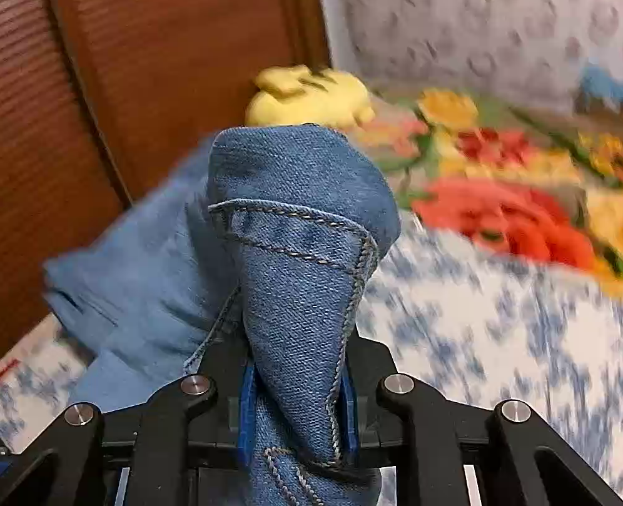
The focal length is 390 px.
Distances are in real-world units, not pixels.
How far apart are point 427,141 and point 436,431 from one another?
100.4cm

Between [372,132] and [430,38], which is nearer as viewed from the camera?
[372,132]

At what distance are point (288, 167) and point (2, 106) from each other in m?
0.748

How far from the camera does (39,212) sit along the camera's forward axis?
2.131 ft

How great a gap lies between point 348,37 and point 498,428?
2.080 m

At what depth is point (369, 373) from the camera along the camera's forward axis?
3.61 inches

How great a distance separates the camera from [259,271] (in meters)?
0.088

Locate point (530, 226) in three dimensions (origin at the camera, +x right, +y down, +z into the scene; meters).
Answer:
(0.434, -0.044, 0.686)

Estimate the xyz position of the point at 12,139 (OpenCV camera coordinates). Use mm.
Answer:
(-565, -200, 556)

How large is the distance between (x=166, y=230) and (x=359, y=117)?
37.33 inches

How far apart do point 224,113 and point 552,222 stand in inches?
32.70

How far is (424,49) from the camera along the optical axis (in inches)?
63.78

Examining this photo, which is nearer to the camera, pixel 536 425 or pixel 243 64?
pixel 536 425

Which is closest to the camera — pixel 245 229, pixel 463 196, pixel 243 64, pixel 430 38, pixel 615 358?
pixel 245 229

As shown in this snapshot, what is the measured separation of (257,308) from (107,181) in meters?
0.819

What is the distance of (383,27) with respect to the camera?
5.452 ft

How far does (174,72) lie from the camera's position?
0.801 meters

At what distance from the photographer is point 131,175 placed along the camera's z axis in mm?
799

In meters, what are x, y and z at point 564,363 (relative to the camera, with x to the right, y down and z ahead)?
(0.169, 0.078, 0.216)

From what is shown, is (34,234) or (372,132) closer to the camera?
(34,234)

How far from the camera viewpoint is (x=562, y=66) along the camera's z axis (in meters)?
1.287

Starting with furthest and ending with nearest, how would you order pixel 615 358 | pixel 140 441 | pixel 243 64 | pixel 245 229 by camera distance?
pixel 243 64 → pixel 615 358 → pixel 245 229 → pixel 140 441

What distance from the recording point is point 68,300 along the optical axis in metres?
0.290
